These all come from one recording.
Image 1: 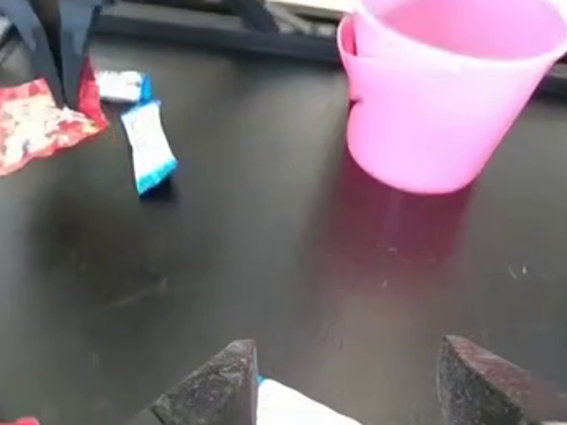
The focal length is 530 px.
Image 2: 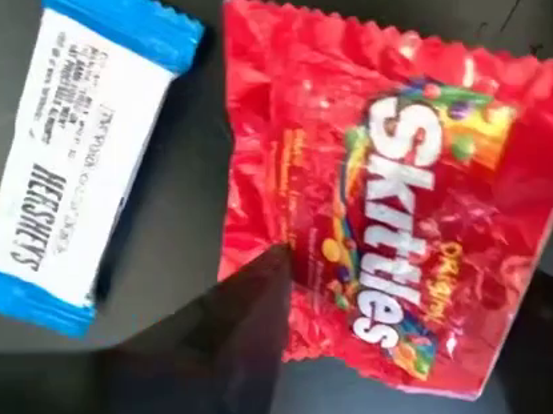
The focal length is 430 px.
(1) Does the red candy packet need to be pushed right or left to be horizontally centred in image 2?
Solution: left
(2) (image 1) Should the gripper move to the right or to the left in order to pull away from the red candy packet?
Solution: right
